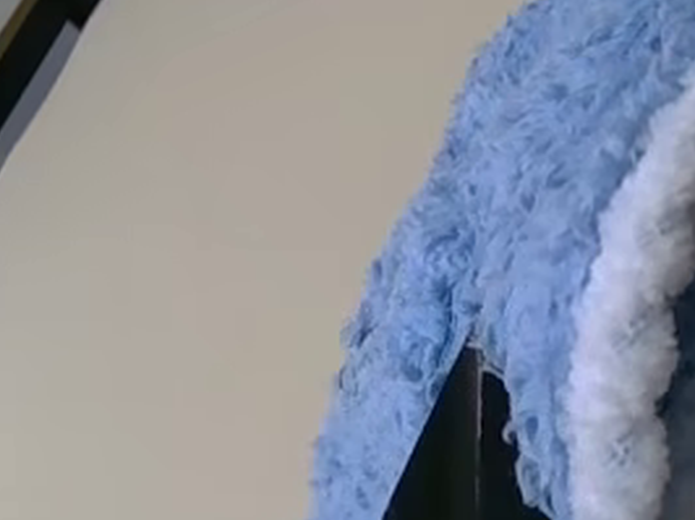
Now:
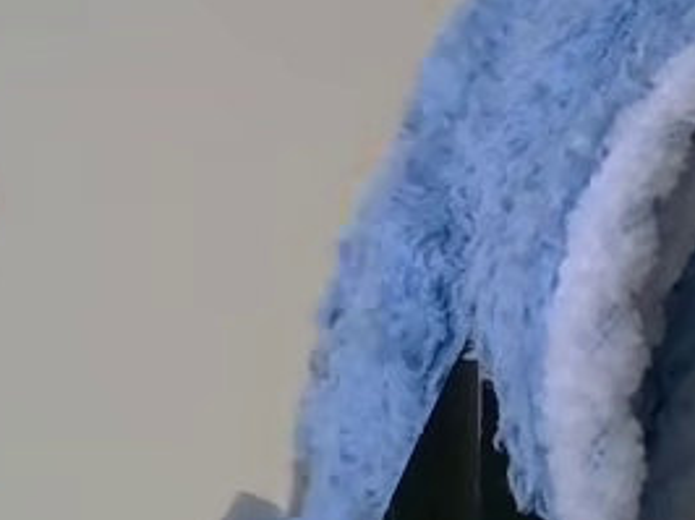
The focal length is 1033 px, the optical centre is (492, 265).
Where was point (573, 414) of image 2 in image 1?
moved
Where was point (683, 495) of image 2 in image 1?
on the gripper
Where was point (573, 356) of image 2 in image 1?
moved
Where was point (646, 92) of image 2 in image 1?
moved
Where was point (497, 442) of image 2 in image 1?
on the gripper
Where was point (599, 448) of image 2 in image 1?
moved
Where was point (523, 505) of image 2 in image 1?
on the gripper
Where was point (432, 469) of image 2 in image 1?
on the gripper
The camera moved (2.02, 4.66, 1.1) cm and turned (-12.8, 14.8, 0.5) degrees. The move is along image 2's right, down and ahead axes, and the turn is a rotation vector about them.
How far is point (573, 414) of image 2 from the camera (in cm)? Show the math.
Match in image 1: it moved, so can't triangulate
Estimated depth: about 7.3 cm
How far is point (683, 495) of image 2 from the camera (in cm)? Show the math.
Match in image 1: it moves with the camera, so can't triangulate
Estimated depth: about 8.1 cm
